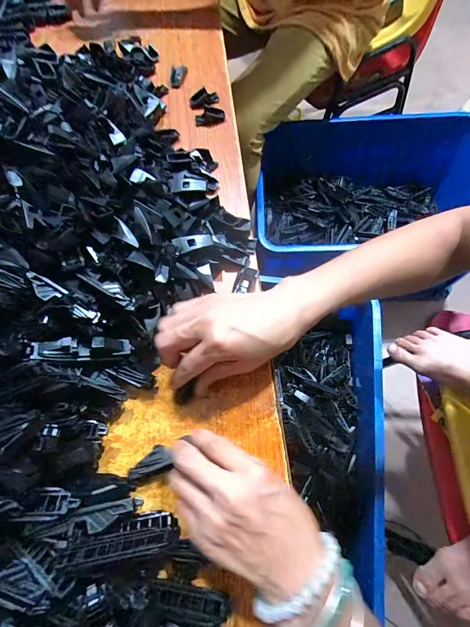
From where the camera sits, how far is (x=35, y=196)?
0.301m

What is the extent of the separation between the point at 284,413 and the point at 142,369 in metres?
0.420

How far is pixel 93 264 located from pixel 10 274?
6.8cm

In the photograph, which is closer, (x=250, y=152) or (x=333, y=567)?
(x=333, y=567)

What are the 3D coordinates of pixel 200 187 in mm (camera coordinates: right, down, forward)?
(-40, -143, 351)

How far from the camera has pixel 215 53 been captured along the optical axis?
1.580ft

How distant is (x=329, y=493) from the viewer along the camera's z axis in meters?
0.564

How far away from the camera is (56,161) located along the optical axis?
1.017ft

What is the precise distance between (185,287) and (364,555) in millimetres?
526

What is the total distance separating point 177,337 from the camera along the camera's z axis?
0.794 feet

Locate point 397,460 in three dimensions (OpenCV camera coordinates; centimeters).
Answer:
(42.0, 38.0, 79.1)

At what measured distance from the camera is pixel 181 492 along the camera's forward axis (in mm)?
210

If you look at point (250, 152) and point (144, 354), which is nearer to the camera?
point (144, 354)

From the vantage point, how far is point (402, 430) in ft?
2.667

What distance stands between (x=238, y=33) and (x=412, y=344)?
865 millimetres

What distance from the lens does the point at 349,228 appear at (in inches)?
29.29

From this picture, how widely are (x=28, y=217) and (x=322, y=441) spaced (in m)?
0.589

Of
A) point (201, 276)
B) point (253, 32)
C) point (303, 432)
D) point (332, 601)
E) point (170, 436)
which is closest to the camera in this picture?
point (332, 601)

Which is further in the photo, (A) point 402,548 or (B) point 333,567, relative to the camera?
(A) point 402,548

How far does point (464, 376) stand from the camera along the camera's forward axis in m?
0.438

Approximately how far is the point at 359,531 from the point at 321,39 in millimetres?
950

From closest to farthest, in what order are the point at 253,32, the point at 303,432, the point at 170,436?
the point at 170,436, the point at 303,432, the point at 253,32

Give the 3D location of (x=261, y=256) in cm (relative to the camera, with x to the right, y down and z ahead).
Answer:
(6.0, -13.0, 70.3)
